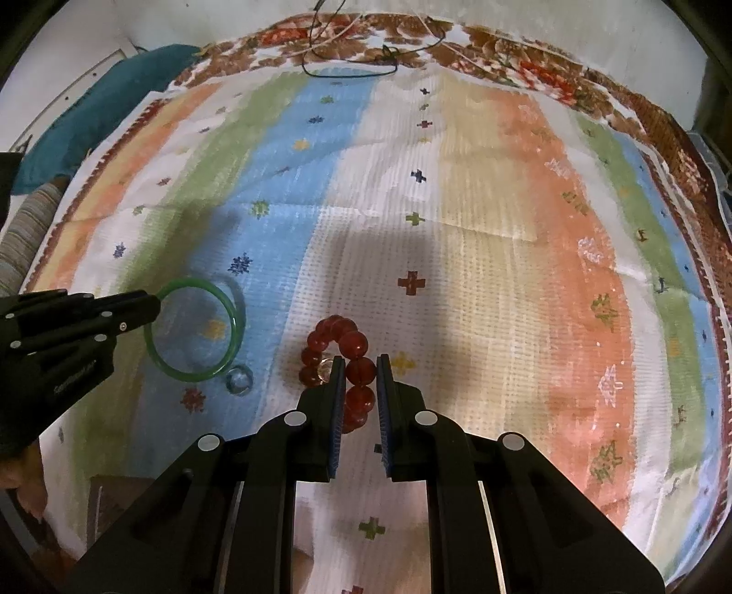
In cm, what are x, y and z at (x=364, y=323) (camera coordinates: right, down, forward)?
(0.0, 1.7, 19.3)

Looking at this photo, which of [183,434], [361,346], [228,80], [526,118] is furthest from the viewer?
[228,80]

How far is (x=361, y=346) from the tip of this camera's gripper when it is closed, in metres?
0.015

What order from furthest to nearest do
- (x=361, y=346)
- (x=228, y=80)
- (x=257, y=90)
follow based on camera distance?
(x=228, y=80) → (x=257, y=90) → (x=361, y=346)

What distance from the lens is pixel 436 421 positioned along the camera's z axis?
0.245 ft

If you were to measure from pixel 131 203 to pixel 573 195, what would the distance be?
0.570 meters

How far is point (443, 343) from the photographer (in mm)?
185

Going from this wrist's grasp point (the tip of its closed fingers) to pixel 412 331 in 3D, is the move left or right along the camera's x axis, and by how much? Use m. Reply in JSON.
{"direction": "right", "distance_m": 0.031}

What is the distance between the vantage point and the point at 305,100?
1.131ft

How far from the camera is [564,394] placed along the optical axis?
164 millimetres

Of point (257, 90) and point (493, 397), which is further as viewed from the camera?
point (257, 90)

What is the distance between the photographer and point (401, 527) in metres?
0.132

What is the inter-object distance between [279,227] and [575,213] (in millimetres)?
314

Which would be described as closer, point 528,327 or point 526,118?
point 528,327

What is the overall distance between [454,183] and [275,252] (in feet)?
0.588

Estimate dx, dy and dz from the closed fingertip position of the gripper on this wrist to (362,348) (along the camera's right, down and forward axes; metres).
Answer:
(-0.002, -0.013, 0.000)

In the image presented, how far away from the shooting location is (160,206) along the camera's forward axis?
26.2 centimetres

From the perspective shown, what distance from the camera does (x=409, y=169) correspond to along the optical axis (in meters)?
0.256

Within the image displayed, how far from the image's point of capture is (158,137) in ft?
1.148

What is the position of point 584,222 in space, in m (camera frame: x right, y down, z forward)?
(0.245, -0.085, 0.235)

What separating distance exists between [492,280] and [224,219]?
249 mm

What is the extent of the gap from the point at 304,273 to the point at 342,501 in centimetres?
16.5

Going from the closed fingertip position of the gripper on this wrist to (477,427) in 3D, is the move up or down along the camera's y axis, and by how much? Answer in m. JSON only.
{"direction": "down", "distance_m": 0.048}

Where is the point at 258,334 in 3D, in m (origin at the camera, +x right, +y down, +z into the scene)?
(-0.078, 0.026, 0.194)

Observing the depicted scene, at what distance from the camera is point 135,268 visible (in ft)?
0.734

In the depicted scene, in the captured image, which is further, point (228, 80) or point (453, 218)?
point (228, 80)

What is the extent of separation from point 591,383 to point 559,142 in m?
0.360
